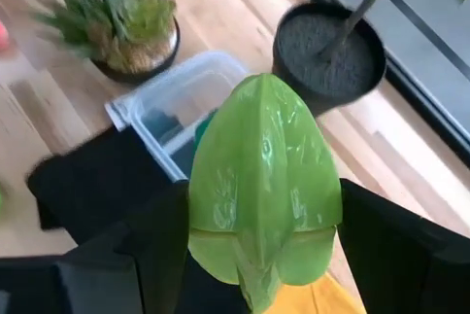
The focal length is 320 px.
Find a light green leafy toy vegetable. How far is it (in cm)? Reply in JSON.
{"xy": [261, 172], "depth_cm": 8.6}
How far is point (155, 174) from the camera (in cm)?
33.4
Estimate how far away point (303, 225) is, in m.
0.092
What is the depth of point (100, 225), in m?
0.300
